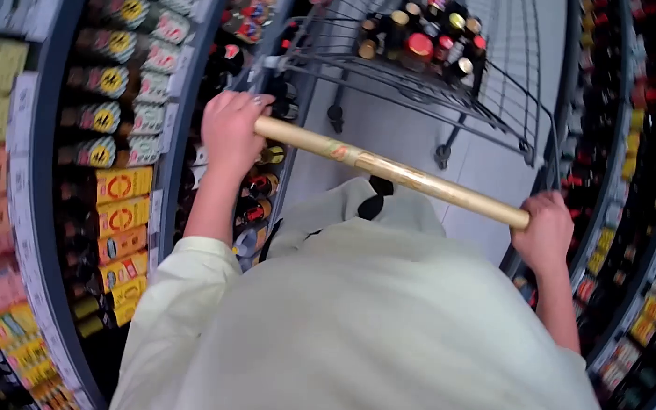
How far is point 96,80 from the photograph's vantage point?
12.12 inches

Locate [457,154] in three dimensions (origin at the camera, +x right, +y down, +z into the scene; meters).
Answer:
(0.556, -0.205, 1.127)

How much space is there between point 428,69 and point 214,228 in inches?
29.45

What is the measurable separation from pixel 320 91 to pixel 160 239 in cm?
91.7

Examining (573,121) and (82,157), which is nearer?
(82,157)

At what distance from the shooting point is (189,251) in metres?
0.32

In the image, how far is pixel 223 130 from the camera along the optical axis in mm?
331

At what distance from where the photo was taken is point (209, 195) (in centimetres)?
34.4

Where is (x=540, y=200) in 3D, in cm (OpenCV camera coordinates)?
(29.6, 0.4, 32.0)

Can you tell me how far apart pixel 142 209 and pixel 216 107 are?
32.7 cm

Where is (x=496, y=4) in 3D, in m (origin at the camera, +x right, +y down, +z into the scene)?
(0.522, -0.591, 0.597)

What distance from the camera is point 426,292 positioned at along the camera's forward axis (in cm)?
17.8

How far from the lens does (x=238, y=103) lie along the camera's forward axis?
0.33 m

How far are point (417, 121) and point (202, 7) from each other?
101.7cm

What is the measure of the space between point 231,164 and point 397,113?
3.390ft

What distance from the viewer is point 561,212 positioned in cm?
29.2

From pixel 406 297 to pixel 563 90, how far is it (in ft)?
4.94

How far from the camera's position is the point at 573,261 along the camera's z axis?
73.9cm

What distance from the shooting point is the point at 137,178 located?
47.7cm
